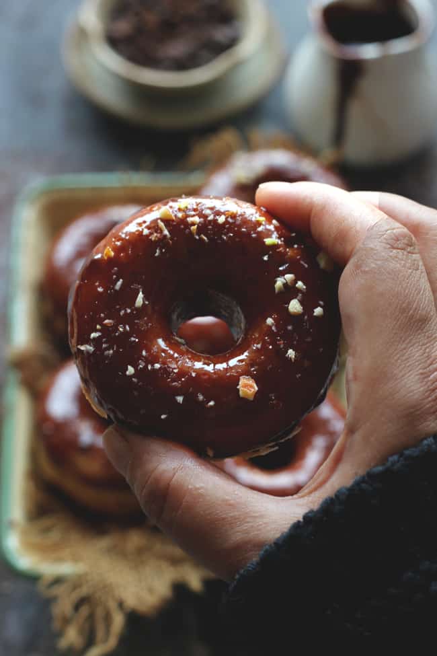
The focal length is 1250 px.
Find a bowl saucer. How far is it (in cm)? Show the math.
Position in the image: (177, 105)
Opposite edges: (72, 83), (272, 85)
Apparent size = √((272 - 72)² + (85 - 83)²) = 200 px
True size ≈ 11.0 cm
Depth = focal length × true size / apparent size = 1250 × 11.0 / 200 = 68.8 cm
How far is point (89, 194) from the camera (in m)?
0.614
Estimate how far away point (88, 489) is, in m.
0.560
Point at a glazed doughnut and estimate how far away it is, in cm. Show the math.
Position in the image: (218, 286)
Opposite edges: (71, 298), (335, 352)
Apparent size = √((335 - 71)² + (352 - 298)²) = 269 px
True size ≈ 8.7 cm
Depth = focal length × true size / apparent size = 1250 × 8.7 / 269 = 40.4 cm
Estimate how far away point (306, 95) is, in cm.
65.0
